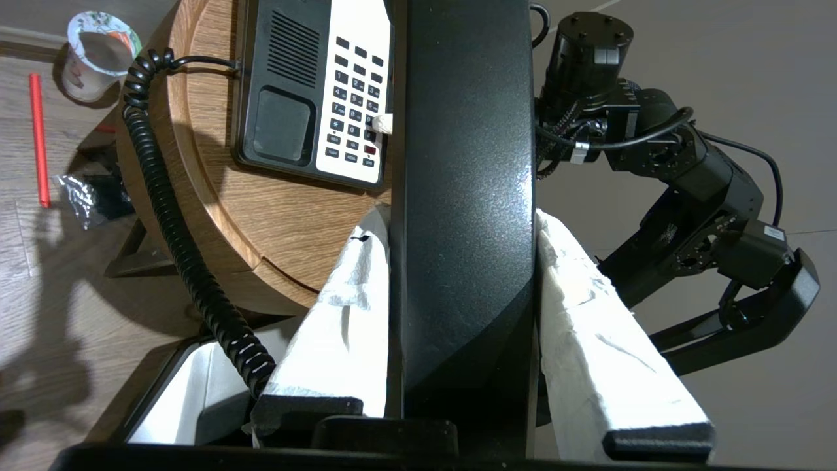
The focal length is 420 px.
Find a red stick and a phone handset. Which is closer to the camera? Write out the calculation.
Red stick: at (40, 137), depth ~ 72.3 cm
Phone handset: at (464, 131), depth ~ 9.7 cm
Compare the depths: 9.7 < 72.3
Closer to the camera: phone handset
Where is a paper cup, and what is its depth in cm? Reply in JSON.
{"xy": [101, 52], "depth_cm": 65.3}
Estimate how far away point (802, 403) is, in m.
0.684
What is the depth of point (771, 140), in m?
0.734
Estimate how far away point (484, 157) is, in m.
0.096
